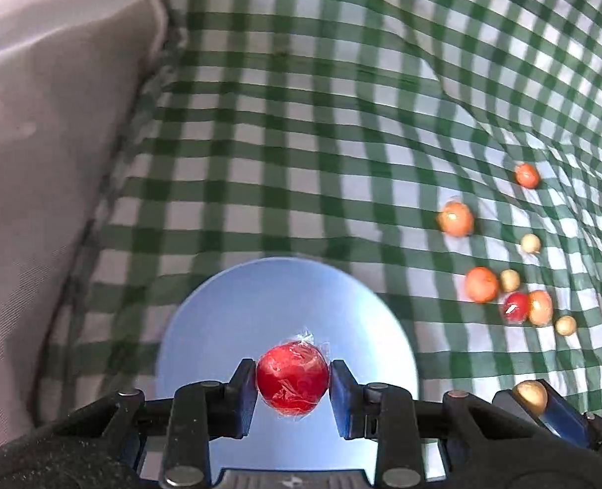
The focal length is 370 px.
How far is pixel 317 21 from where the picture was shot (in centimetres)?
43.9

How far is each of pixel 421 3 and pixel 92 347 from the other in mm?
575

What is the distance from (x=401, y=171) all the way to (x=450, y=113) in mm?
151

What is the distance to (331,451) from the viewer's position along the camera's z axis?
243 mm

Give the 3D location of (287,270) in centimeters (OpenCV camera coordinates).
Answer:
(-1.1, 2.1, 30.0)

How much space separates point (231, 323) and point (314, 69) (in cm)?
36.9

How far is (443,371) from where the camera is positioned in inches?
12.06

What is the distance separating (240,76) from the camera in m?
0.45

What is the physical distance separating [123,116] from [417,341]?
0.36 metres

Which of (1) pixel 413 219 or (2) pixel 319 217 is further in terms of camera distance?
(1) pixel 413 219

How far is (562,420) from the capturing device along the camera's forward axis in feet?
0.56

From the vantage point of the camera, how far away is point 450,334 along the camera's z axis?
0.33m

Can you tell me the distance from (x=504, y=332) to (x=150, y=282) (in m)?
0.36

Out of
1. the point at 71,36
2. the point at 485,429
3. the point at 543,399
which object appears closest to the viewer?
the point at 485,429

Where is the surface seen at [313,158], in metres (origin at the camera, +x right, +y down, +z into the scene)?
(0.014, -0.096, 0.405)

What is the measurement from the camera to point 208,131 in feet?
1.28

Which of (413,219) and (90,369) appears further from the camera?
(413,219)

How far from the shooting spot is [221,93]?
0.43 meters

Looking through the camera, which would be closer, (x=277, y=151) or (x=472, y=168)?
(x=277, y=151)

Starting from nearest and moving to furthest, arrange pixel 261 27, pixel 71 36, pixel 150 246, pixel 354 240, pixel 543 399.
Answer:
pixel 543 399 → pixel 71 36 → pixel 150 246 → pixel 354 240 → pixel 261 27

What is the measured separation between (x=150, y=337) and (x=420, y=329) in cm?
23.7

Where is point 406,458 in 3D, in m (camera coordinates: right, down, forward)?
(0.021, 0.042, 0.062)

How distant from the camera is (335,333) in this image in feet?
0.97
